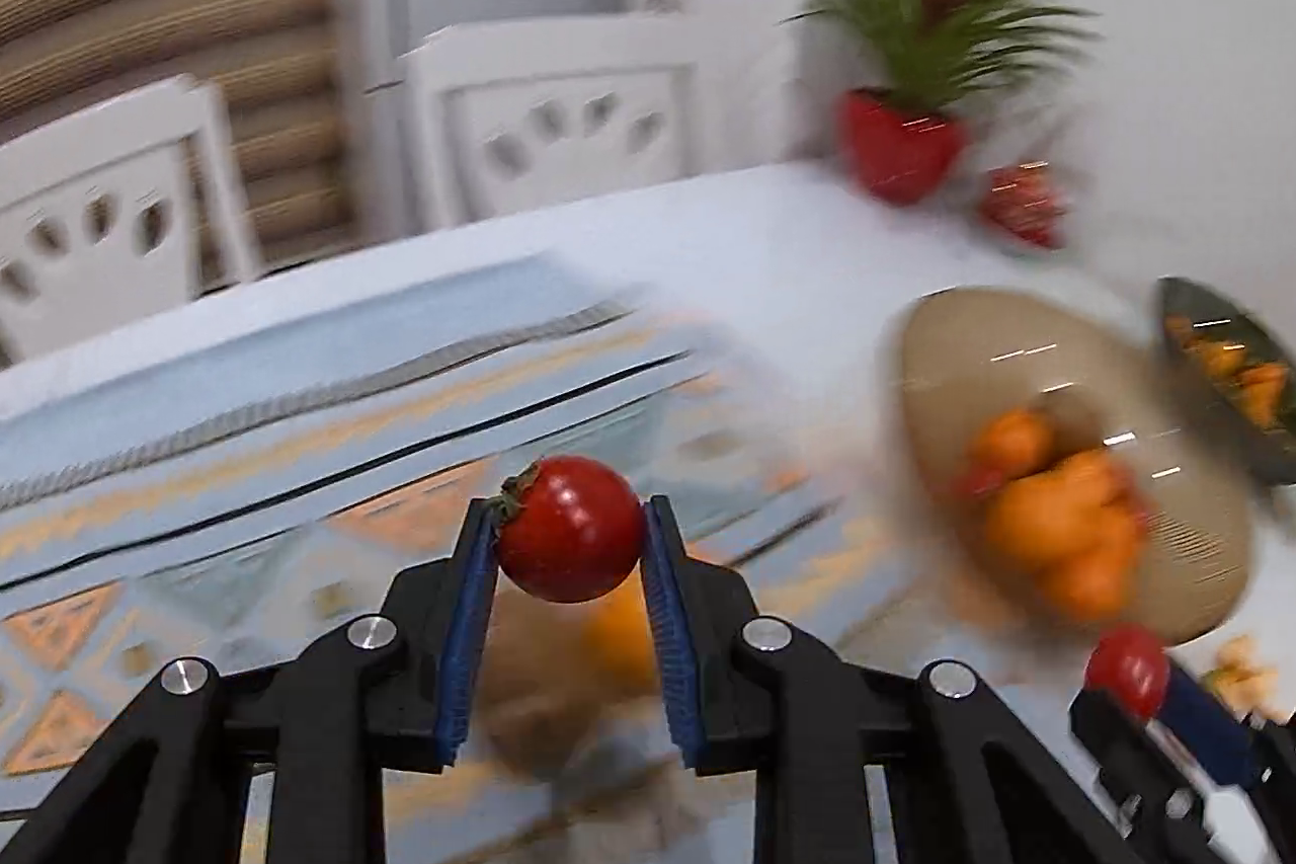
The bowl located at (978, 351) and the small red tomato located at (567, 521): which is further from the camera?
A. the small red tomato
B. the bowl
B. the bowl
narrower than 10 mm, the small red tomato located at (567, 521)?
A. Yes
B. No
B. No
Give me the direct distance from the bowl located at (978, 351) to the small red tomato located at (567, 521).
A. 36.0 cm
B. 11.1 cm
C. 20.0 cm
A. 36.0 cm
